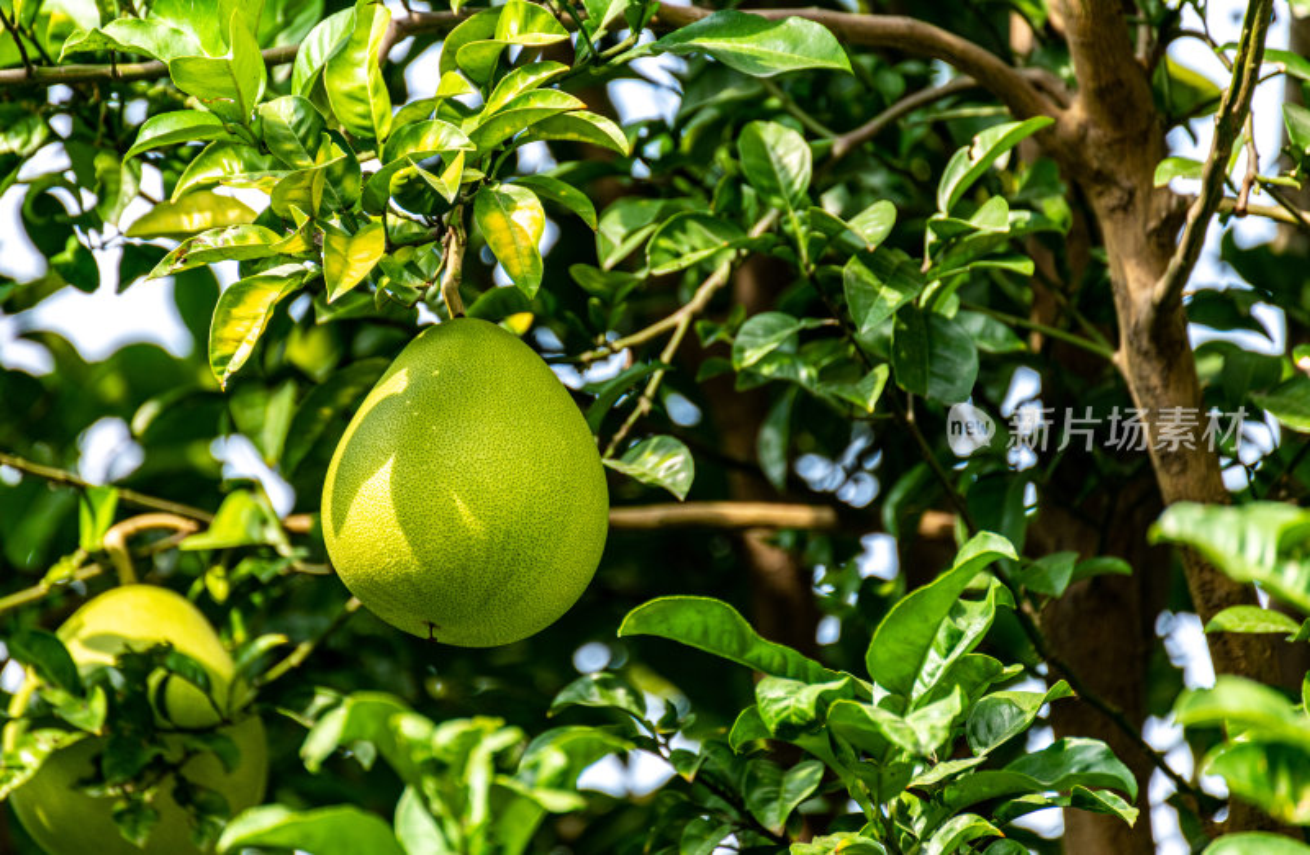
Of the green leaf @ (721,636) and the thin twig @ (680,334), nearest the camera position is the green leaf.
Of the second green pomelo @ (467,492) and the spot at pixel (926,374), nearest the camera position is the second green pomelo @ (467,492).
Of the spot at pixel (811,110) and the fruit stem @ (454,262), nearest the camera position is the fruit stem @ (454,262).
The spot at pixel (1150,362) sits 4.0 ft from the camera.
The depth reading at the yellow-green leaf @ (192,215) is 3.8 ft.
